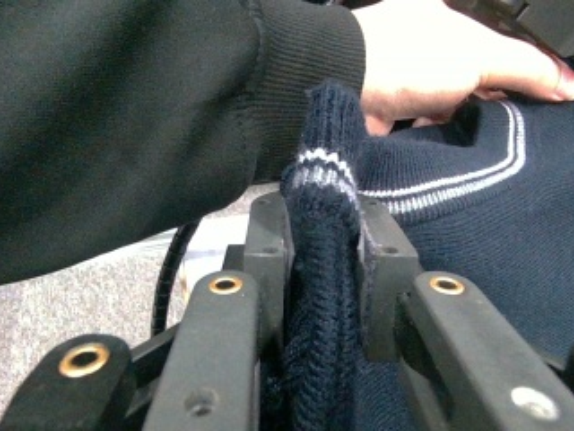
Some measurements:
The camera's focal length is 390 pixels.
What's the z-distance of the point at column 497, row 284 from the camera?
15.9 cm
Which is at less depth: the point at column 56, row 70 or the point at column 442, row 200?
the point at column 56, row 70
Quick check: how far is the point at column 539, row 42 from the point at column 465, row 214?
9.8 cm
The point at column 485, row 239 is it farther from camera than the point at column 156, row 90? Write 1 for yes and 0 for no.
1
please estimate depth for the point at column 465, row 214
16.0 cm
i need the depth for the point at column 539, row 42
18.6 cm
